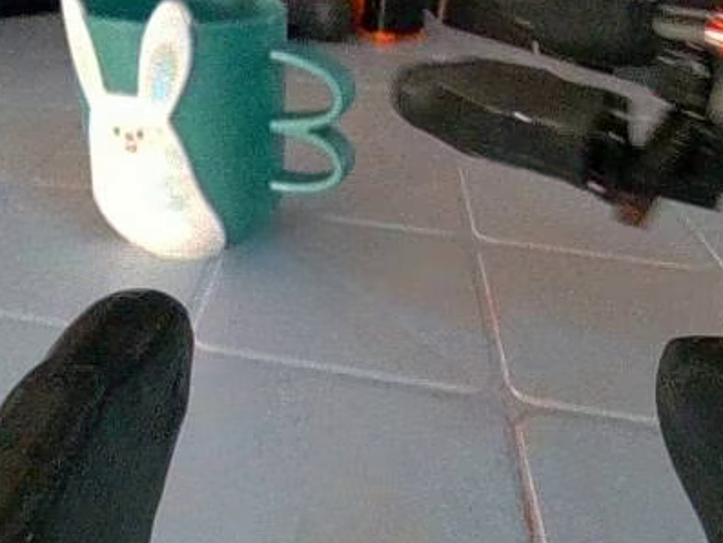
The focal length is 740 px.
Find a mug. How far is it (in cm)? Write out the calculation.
Position in the image: (181, 62)
Edge pixels: (88, 129), (352, 83)
Size in pixels = √((352 - 88)² + (129 - 83)²) = 268 px
True size ≈ 9.5 cm
Depth = focal length × true size / size in pixels = 740 × 9.5 / 268 = 26.2 cm
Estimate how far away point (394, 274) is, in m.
0.30
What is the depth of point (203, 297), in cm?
27.8
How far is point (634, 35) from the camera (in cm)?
21.4
